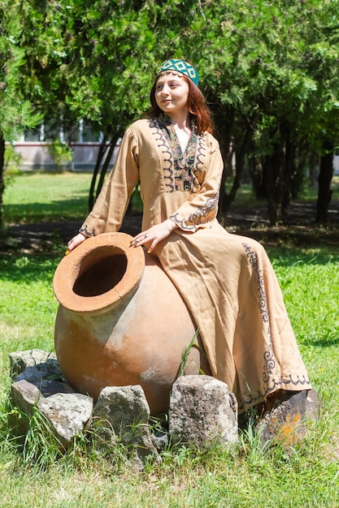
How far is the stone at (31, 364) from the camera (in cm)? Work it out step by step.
Opposite edges: (9, 365), (58, 363)
Actual span ≈ 30.7 cm
Span in pixels = sqrt((58 - 9)^2 + (365 - 363)^2) = 49 px
Focal length ≈ 730 px
Depth = focal length * actual span / span in pixels = 730 * 30.7 / 49 = 457.4 cm
